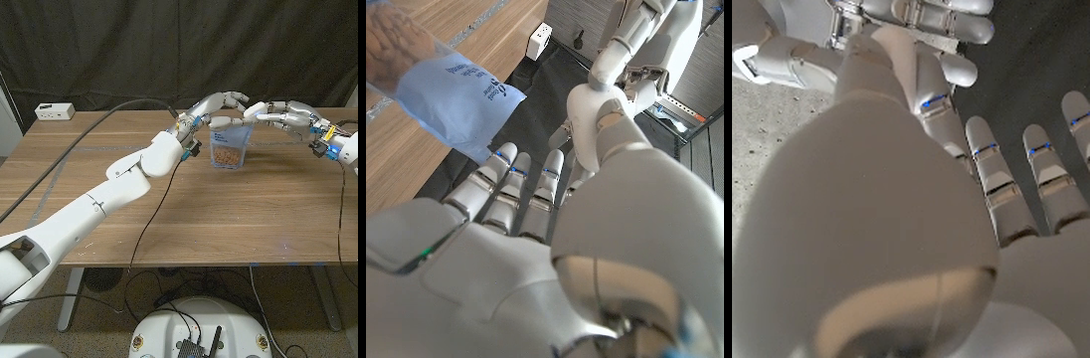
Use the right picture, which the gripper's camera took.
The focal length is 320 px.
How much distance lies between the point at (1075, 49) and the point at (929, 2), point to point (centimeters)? 44.1 centimetres
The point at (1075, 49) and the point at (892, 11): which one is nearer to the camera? The point at (892, 11)
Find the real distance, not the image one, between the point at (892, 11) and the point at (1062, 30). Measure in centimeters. 46.0 centimetres
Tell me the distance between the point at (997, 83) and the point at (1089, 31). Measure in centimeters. 23.2 centimetres
